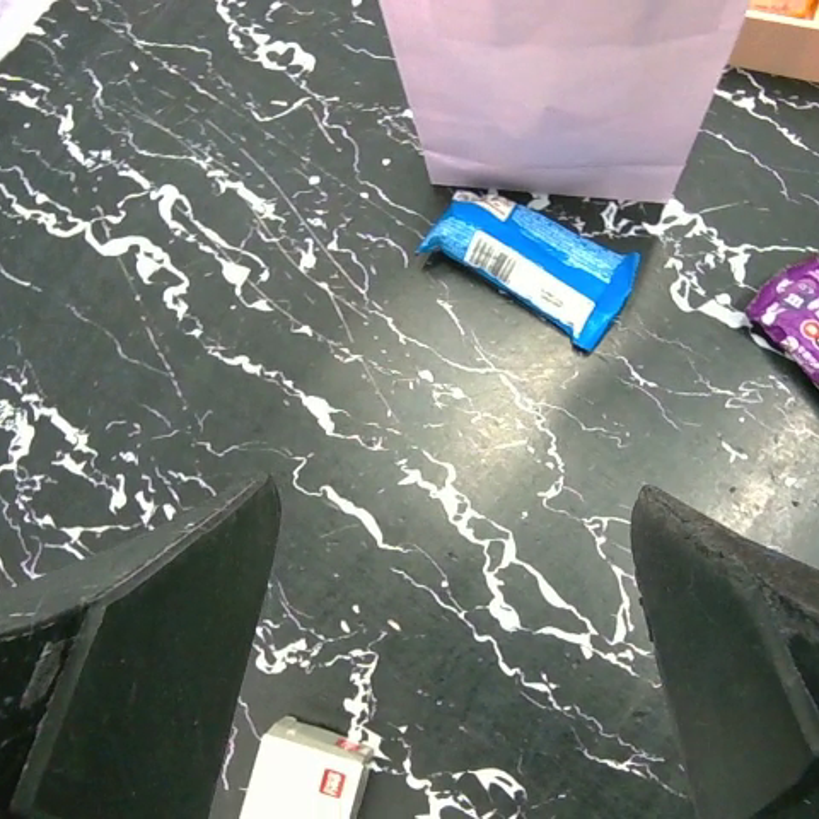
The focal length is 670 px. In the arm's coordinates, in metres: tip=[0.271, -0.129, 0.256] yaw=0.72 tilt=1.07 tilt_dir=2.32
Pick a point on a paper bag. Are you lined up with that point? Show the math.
Paper bag: pixel (579, 98)
Spot straight below the gripper: (483, 531)
Offset right in the image ~ 0.050 m
Offset up in the image ~ 0.201 m
Image right, in the arm's axes = (cos(yaw), sin(yaw)) = (cos(0.72), sin(0.72)) = (0.752, 0.659)
Image up, in the arm's axes = (-sin(yaw), cos(yaw)) = (-0.659, 0.752)
Move = offset right * image right + offset up * image up = 0.050 * (0.752, 0.659) + 0.201 * (-0.659, 0.752) = (-0.095, 0.184) m
Target = tip + move = (0.271, -0.129) + (-0.095, 0.184) = (0.176, 0.055) m
Length of the move = sqrt((-0.095)**2 + 0.184**2) = 0.207 m
Lined up (within 0.02 m)? 0.207 >= 0.02, so no
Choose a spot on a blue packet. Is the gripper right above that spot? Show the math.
Blue packet: pixel (570, 280)
Spot straight below the gripper: (483, 531)
Offset right in the image ~ 0.052 m
Offset up in the image ~ 0.143 m
Image right, in the arm's axes = (cos(yaw), sin(yaw)) = (cos(0.72), sin(0.72)) = (0.752, 0.659)
Image up, in the arm's axes = (-sin(yaw), cos(yaw)) = (-0.659, 0.752)
Move = offset right * image right + offset up * image up = 0.052 * (0.752, 0.659) + 0.143 * (-0.659, 0.752) = (-0.055, 0.142) m
Target = tip + move = (0.271, -0.129) + (-0.055, 0.142) = (0.216, 0.013) m
Length of the move = sqrt((-0.055)**2 + 0.142**2) = 0.152 m
Lined up (within 0.02 m)? 0.152 >= 0.02, so no
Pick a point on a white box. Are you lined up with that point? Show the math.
White box: pixel (309, 775)
Spot straight below the gripper: (483, 531)
Offset right in the image ~ -0.087 m
Offset up in the image ~ -0.125 m
Image right, in the arm's axes = (cos(yaw), sin(yaw)) = (cos(0.72), sin(0.72)) = (0.752, 0.659)
Image up, in the arm's axes = (-sin(yaw), cos(yaw)) = (-0.659, 0.752)
Move = offset right * image right + offset up * image up = -0.087 * (0.752, 0.659) + (-0.125) * (-0.659, 0.752) = (0.017, -0.151) m
Target = tip + move = (0.271, -0.129) + (0.017, -0.151) = (0.288, -0.280) m
Length of the move = sqrt(0.017**2 + (-0.151)**2) = 0.152 m
Lined up (within 0.02 m)? 0.152 >= 0.02, so no
